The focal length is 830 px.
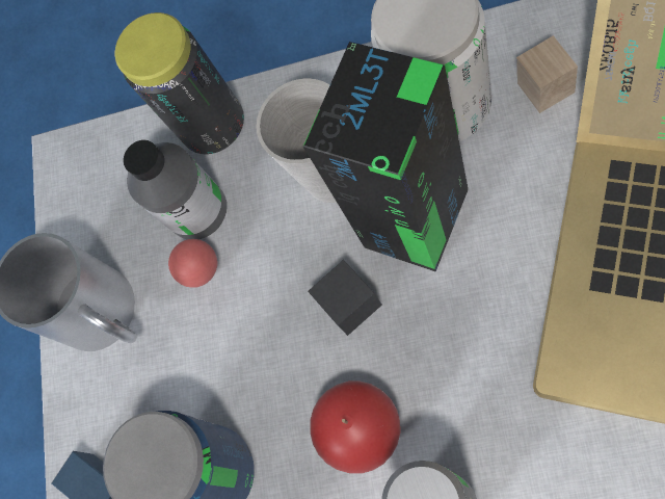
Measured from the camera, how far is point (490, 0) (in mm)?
1590

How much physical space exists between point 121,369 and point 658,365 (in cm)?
44.5

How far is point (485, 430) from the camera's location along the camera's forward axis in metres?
0.651

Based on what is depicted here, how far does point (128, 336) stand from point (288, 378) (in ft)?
0.451

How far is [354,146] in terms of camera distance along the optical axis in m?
0.515

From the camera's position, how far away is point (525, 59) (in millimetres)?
690

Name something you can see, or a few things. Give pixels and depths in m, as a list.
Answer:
- mug [50, 285]: 0.748 m
- block [547, 74]: 0.682 m
- bottle [175, 188]: 0.674 m
- box [391, 153]: 0.508 m

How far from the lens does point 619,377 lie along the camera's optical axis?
2.067ft

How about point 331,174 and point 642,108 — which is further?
point 642,108

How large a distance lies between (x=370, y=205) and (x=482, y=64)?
0.153 metres

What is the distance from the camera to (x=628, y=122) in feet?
2.189

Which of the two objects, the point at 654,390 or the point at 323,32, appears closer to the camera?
the point at 654,390

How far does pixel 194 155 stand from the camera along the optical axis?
78.6 centimetres

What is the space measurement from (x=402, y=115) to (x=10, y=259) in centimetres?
36.8

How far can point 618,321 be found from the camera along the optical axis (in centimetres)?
64.2

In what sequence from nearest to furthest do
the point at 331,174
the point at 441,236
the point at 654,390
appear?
the point at 331,174 < the point at 654,390 < the point at 441,236

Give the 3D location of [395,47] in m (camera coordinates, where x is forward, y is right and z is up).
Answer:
(0.606, 0.046, 0.147)

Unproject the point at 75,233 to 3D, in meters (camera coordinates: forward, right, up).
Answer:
(0.789, -0.246, 0.015)
